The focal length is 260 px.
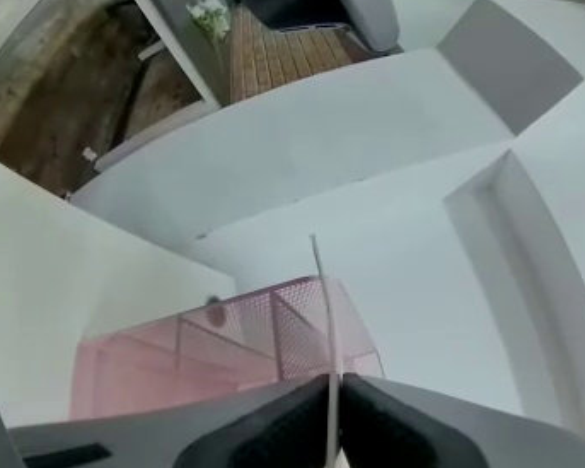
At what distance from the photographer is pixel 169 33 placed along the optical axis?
0.70 metres

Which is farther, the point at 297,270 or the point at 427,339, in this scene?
the point at 297,270

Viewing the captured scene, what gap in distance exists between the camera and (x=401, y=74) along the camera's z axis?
1.958ft

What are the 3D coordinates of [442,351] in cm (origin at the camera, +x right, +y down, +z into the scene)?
(33.5, 26.8, 48.8)

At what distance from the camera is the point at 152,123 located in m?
1.25

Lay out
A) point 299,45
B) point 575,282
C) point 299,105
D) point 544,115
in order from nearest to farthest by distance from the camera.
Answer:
1. point 575,282
2. point 544,115
3. point 299,105
4. point 299,45

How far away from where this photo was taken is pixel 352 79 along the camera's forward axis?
638mm

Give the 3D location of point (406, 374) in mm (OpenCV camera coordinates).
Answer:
(250, 320, 495)

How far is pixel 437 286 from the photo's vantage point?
1.792 ft

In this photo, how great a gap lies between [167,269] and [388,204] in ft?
1.63

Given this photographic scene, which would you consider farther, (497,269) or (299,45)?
(299,45)

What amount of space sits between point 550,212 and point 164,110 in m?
1.63

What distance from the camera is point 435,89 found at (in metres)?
0.54

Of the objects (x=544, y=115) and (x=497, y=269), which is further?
(x=497, y=269)

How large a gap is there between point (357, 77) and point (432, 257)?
523mm

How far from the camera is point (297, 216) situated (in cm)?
58.1

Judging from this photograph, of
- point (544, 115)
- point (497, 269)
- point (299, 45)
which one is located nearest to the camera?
point (544, 115)

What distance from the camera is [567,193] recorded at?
14.57 inches

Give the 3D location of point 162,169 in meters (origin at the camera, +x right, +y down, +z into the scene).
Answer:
(-0.378, -0.185, 0.724)

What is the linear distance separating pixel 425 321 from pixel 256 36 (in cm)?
162.8

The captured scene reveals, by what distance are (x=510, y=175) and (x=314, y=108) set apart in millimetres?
518

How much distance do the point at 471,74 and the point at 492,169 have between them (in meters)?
0.26

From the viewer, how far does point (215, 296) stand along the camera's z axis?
0.55m
